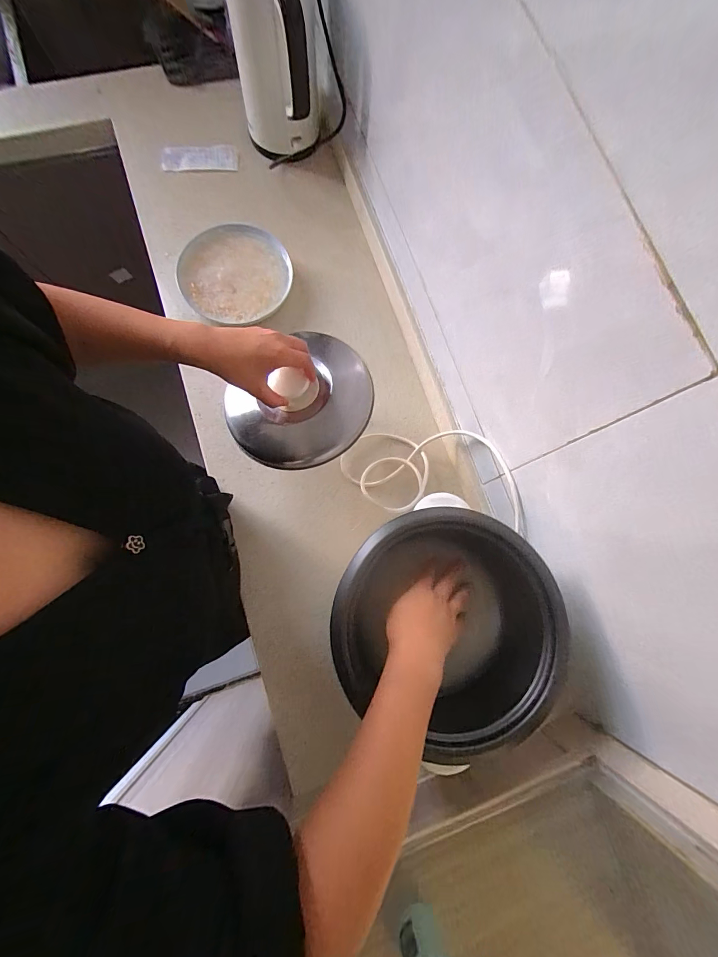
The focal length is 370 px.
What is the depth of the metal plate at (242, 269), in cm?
63.9
